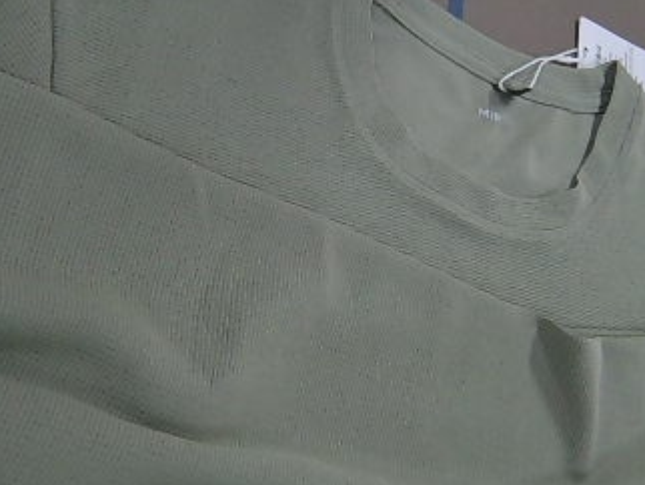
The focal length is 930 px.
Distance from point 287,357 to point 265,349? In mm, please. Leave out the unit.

11

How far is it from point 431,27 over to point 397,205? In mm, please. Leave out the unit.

99

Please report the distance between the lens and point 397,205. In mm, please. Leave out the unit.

429

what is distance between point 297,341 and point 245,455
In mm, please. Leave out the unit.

60

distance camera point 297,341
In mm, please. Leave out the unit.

381

